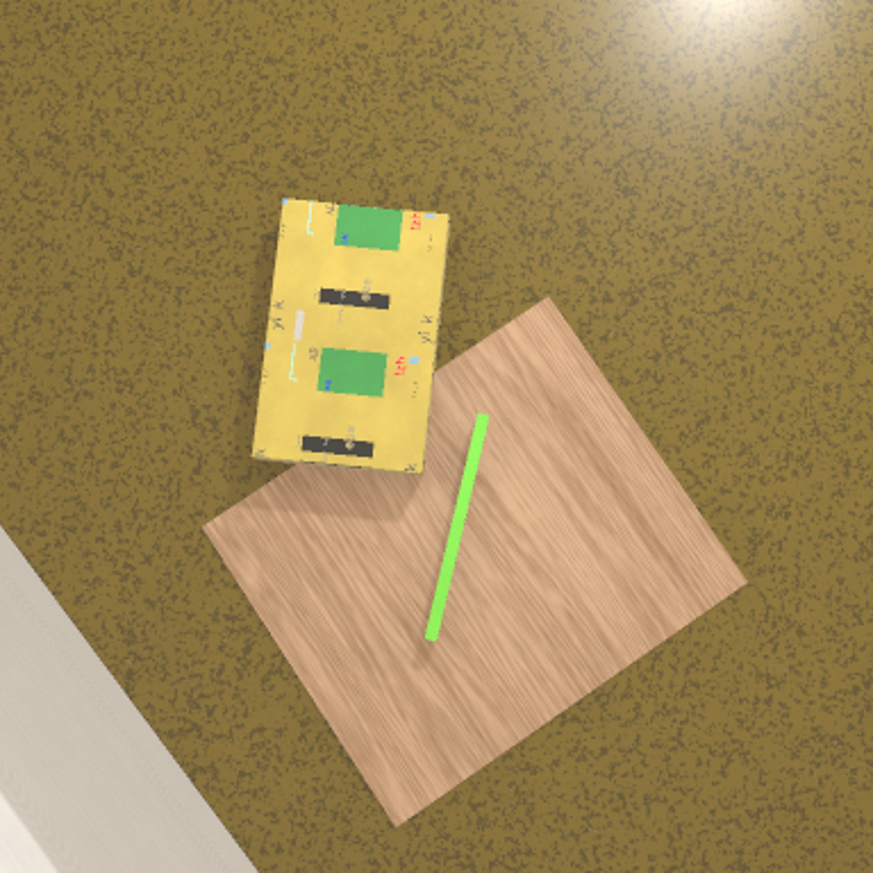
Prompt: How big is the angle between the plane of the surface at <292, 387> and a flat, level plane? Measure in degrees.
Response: about 0 degrees

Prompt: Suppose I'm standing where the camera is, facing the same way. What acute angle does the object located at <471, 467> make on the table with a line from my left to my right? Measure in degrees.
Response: about 77 degrees

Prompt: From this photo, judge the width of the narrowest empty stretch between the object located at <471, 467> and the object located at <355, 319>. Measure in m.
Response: about 0.03 meters

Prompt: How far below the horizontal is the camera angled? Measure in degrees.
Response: about 84 degrees

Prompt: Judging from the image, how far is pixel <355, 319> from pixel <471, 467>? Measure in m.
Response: about 0.16 meters

